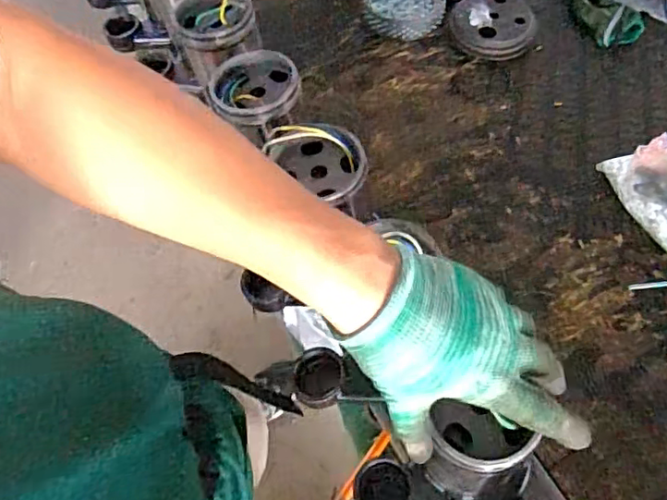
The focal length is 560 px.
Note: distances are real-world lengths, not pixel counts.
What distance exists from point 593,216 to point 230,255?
0.495 metres

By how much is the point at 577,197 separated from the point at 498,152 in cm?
12.1

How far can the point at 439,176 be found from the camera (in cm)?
72.3

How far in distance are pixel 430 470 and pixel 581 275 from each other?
0.922 feet

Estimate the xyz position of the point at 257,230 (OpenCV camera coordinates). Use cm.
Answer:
(-4.4, -1.3, 35.1)

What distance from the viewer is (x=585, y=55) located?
0.796m

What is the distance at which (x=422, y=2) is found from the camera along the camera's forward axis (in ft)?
2.845

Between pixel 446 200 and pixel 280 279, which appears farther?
pixel 446 200

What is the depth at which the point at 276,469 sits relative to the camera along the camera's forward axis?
1.377m

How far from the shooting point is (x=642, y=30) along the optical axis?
0.803m

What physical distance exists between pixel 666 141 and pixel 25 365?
2.053ft

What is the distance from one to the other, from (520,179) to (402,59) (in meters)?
0.278

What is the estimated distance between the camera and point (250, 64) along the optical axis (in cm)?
60.7

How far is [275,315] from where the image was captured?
1.605 meters

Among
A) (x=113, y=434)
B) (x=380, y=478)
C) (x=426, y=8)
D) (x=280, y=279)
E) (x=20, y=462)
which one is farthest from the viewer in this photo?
(x=426, y=8)

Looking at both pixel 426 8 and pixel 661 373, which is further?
pixel 426 8

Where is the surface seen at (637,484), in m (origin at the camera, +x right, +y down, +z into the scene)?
(0.295, 0.226, 0.535)

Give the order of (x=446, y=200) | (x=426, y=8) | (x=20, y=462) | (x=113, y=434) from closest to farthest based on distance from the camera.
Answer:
(x=20, y=462), (x=113, y=434), (x=446, y=200), (x=426, y=8)

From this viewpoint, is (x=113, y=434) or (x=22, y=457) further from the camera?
(x=113, y=434)

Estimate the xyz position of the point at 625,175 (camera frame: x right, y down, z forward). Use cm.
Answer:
(36.4, -9.2, 65.4)

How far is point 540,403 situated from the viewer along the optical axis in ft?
1.147

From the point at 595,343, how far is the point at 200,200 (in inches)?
18.10

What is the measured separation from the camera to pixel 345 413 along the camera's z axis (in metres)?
1.369
